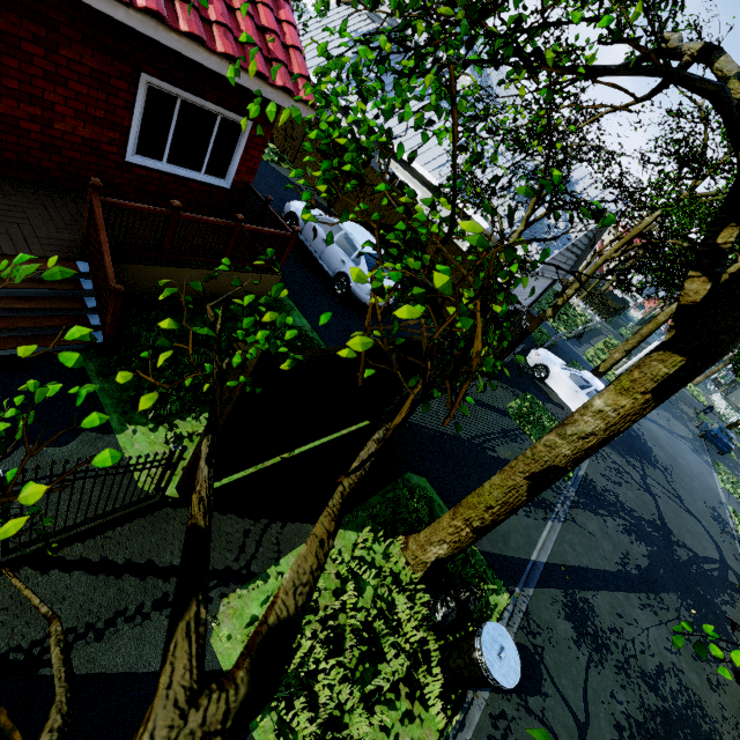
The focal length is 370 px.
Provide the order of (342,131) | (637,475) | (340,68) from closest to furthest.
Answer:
(342,131)
(340,68)
(637,475)

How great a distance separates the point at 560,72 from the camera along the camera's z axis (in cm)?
344

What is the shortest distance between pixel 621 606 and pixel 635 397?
7213 millimetres

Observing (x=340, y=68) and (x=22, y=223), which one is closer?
(x=340, y=68)

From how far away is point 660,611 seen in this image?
8836mm

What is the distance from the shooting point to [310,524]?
535 centimetres

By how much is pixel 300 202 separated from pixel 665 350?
35.0 ft

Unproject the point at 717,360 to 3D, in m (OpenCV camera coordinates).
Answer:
(3.22, -0.09, 3.43)

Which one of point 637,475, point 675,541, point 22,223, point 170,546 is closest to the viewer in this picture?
point 170,546

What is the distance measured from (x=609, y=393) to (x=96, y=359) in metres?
6.54

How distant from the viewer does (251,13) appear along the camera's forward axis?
6.18 m

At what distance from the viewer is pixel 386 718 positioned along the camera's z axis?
4.14 metres

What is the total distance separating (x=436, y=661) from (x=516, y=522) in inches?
156

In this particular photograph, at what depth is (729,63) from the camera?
4211 mm

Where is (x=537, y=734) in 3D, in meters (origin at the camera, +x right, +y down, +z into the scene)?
(0.37, 0.82, 0.83)

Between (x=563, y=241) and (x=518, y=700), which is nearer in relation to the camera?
(x=518, y=700)

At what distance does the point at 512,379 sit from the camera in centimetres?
1388

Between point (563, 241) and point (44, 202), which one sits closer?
point (44, 202)

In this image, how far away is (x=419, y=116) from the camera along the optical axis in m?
3.33

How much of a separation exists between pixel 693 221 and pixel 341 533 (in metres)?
20.5

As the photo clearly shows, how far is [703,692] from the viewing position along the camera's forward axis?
7648 millimetres

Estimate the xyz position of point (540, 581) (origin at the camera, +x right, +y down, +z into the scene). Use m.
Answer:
(3.39, 4.20, 7.36)

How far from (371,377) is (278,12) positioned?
23.3ft
